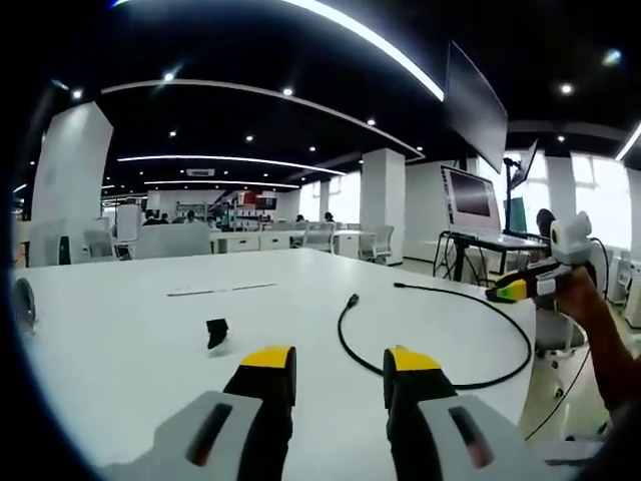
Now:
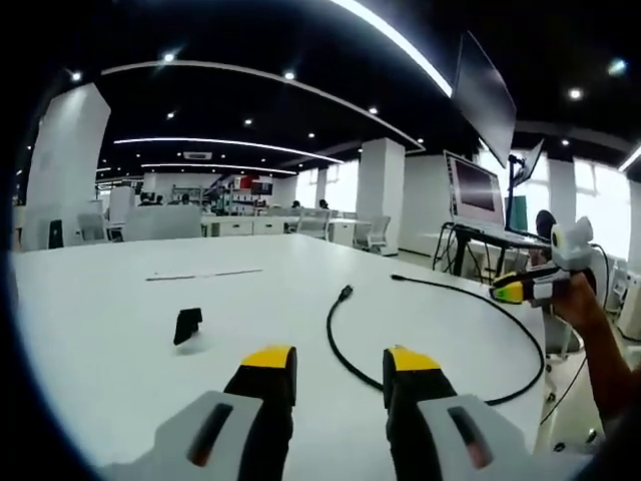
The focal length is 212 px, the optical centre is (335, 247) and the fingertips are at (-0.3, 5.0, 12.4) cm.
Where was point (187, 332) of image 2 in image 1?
[219, 338]
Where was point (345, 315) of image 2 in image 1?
[354, 319]
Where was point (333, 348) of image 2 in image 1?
[343, 346]
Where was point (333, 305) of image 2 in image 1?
[342, 311]
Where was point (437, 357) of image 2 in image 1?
[437, 357]
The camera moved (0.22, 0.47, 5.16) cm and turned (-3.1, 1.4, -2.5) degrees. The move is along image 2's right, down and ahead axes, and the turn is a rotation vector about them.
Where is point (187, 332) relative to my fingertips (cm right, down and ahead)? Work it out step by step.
Match in image 1: (219, 338)
Lens distortion: too large to triangulate
Estimated depth ≈ 18.1 cm
Right of the camera ≈ -16.6 cm
Down from the camera ≈ 9.5 cm
From the fingertips = (right, down, depth) - fingertips = (-16.6, 9.5, 18.1) - (-0.3, 5.0, 12.4) = (-16.3, 4.5, 5.7) cm
Is that point where the fingertips would close? no
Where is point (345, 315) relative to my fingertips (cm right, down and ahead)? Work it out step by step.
Match in image 1: (354, 319)
Lens distortion: small
With the camera's turn undone = (354, 319) rotated by (3.1, -1.4, 2.5) degrees = (346, 307)
Shift in y = 307 - 315 = -8 px, too small to triangulate
Estimated depth ≈ 30.8 cm
Right of the camera ≈ 1.5 cm
Down from the camera ≈ 10.2 cm
From the fingertips = (right, down, depth) - fingertips = (1.5, 10.2, 30.8) - (-0.3, 5.0, 12.4) = (1.8, 5.2, 18.4) cm
Is that point where the fingertips would close? no
